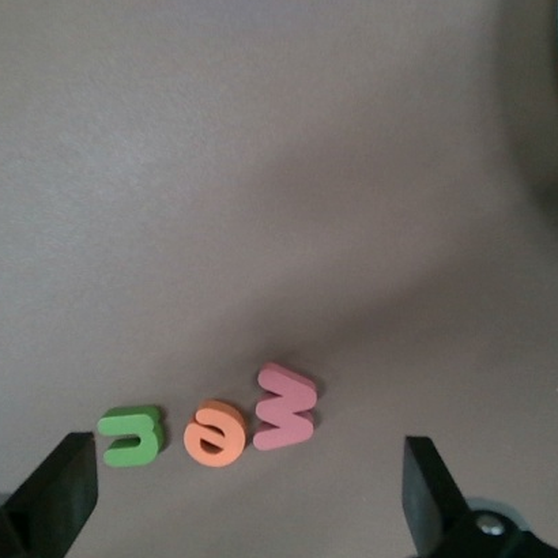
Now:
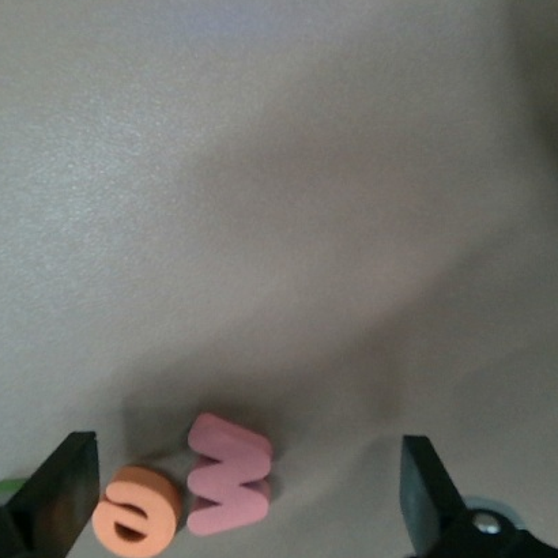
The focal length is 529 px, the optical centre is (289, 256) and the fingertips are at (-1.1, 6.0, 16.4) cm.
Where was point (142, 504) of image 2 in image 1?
[220, 425]
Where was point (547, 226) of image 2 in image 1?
[518, 232]
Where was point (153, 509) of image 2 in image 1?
[228, 429]
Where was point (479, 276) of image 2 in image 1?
[468, 266]
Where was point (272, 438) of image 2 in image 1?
[318, 380]
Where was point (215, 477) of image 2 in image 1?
[275, 407]
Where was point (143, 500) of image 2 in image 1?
[222, 422]
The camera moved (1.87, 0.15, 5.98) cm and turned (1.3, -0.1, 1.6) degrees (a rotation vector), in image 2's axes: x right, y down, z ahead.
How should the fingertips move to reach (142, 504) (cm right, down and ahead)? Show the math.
In image 1: (220, 425)
Lens distortion: small
Without the rotation = (220, 425) rotated by (-1.3, 0.1, -1.6) degrees = (225, 440)
Parallax in x = 225 - 142 = 83 px
Pixels from centre = 225 - 289 = -64 px
Depth = (focal length × move right - pixels from centre × move ahead) / parallax = (529 × 1.87 - (-64) × 5.98) / 83 = (989.23 - (-382.72)) / 83 = 1371.95 / 83 = 16.5 cm
Right of the camera = (x - centre x) × depth / focal length = (142 - 289) × 16.5 / 529 = -4.6 cm
Down from the camera = (y - centre y) × depth / focal length = (504 - 256) × 16.5 / 529 = 7.7 cm
From the fingertips = (right, down, depth) - fingertips = (-4.6, 7.7, 16.5) - (-1.1, 6.0, 16.4) = (-3.5, 1.7, 0.1) cm
Between the fingers? maybe
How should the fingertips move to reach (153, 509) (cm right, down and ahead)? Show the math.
In image 1: (228, 429)
Lens distortion: small
Without the rotation = (228, 429) rotated by (-1.3, 0.1, -1.6) degrees = (234, 444)
Parallax in x = 234 - 153 = 81 px
Pixels from centre = 234 - 289 = -55 px
Depth = (focal length × move right - pixels from centre × move ahead) / parallax = (529 × 1.87 - (-55) × 5.98) / 81 = (989.23 - (-328.9)) / 81 = 1318.13 / 81 = 16.3 cm
Right of the camera = (x - centre x) × depth / focal length = (153 - 289) × 16.3 / 529 = -4.2 cm
Down from the camera = (y - centre y) × depth / focal length = (509 - 256) × 16.3 / 529 = 7.8 cm
From the fingertips = (right, down, depth) - fingertips = (-4.2, 7.8, 16.3) - (-1.1, 6.0, 16.4) = (-3.1, 1.8, -0.1) cm
Between the fingers? no
